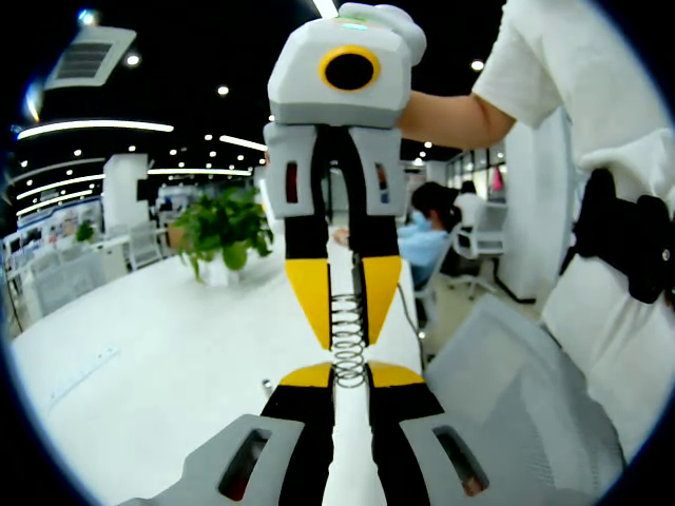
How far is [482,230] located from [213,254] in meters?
2.21

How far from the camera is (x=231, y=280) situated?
2.102 feet

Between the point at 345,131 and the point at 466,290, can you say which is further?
the point at 466,290

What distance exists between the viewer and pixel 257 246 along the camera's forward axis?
663mm

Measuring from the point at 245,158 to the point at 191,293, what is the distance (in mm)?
5929

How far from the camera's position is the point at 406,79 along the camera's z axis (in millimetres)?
88

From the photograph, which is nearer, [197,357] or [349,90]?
[349,90]

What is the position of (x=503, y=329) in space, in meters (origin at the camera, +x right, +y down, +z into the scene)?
(0.185, 0.085, 0.206)

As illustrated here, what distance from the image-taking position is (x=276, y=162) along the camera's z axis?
0.365ft

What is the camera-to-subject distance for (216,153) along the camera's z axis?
16.240 feet

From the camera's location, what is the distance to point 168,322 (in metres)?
0.40

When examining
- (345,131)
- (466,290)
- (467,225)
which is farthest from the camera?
(466,290)

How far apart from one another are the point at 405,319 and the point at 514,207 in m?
2.29

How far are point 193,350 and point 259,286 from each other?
0.33 metres

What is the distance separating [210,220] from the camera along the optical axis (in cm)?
53.8

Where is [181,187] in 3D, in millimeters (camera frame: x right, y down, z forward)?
(-4510, -1934, 4720)

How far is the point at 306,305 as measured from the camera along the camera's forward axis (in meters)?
0.10

